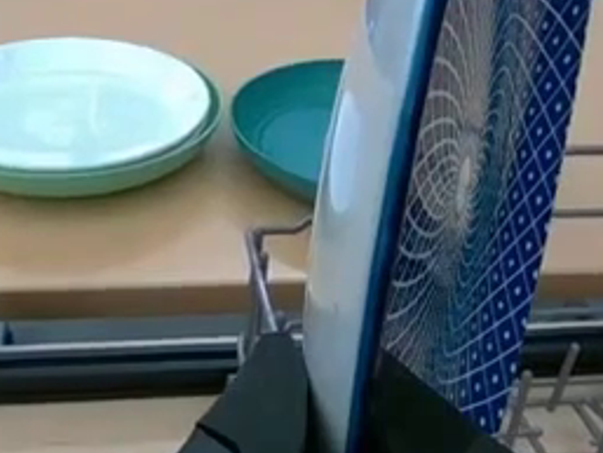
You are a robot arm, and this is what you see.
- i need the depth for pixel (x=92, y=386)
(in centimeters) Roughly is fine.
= 38
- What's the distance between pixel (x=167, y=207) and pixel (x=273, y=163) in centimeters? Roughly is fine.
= 8
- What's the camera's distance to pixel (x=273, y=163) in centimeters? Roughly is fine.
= 54
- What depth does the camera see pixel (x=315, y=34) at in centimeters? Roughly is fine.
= 84
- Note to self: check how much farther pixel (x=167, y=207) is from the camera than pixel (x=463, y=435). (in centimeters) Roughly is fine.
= 46
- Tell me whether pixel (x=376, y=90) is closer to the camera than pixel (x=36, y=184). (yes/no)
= yes
